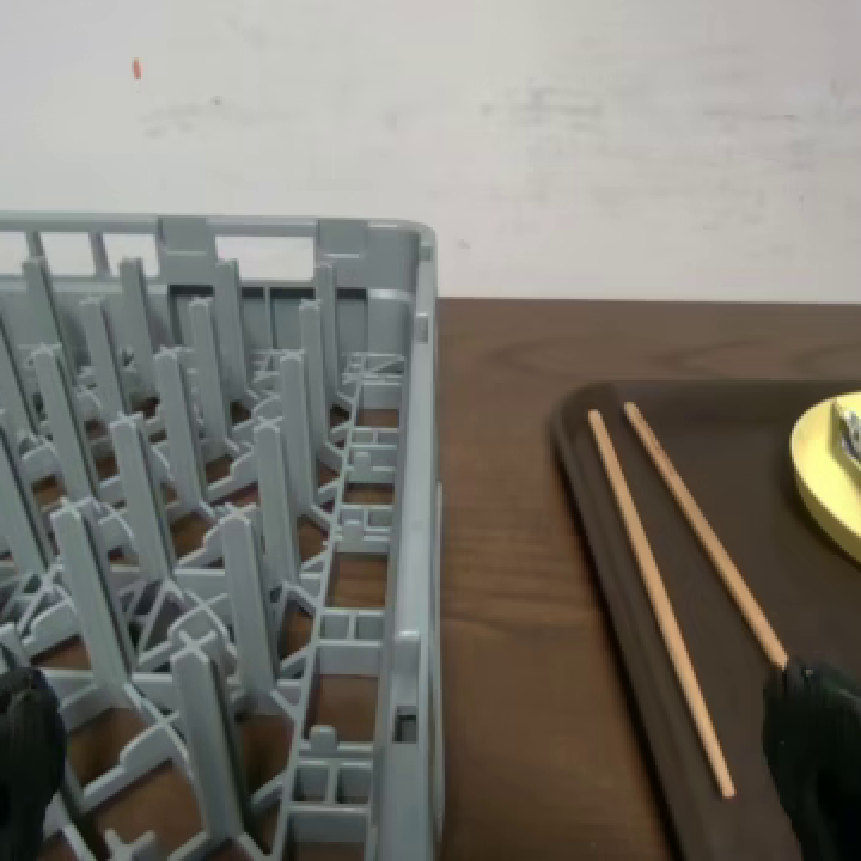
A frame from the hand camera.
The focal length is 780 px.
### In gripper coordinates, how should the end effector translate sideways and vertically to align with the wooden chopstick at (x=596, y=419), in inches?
Move 4.3 in to the right and 4.6 in down.

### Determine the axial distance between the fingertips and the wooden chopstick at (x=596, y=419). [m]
About 0.333 m along the axis.

